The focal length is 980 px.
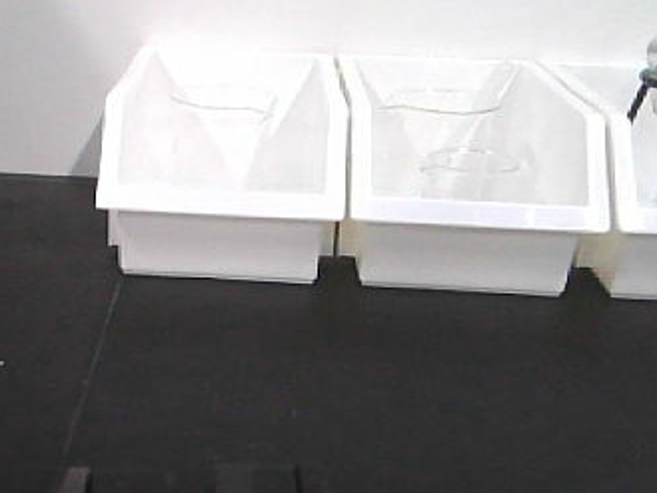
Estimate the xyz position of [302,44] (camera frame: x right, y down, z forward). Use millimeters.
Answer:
(-22, -161, 804)

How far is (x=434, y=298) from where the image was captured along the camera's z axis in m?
0.643

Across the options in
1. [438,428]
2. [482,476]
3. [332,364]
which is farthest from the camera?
[332,364]

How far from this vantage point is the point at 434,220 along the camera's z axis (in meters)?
0.617

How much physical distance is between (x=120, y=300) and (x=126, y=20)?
282mm

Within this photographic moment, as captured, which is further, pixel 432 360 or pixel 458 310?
pixel 458 310

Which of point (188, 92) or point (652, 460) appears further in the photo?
point (188, 92)

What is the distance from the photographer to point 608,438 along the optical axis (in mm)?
502

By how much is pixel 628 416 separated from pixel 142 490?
458 mm

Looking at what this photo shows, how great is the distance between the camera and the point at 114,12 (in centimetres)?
78.1

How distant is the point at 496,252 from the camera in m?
0.644

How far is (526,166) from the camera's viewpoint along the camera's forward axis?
0.738m

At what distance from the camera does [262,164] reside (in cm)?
79.6

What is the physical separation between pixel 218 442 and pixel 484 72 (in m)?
0.451

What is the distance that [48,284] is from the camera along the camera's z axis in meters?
0.613

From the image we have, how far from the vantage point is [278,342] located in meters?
0.568

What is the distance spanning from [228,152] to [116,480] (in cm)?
70.2

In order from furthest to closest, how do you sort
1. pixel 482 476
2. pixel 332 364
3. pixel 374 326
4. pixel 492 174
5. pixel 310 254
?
1. pixel 492 174
2. pixel 310 254
3. pixel 374 326
4. pixel 332 364
5. pixel 482 476

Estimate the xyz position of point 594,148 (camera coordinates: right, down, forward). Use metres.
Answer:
(0.162, -0.060, 0.647)

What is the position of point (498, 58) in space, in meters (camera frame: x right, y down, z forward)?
(0.132, -0.148, 0.822)

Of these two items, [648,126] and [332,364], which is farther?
[648,126]

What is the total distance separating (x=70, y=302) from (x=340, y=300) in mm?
169

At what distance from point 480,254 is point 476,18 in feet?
0.805
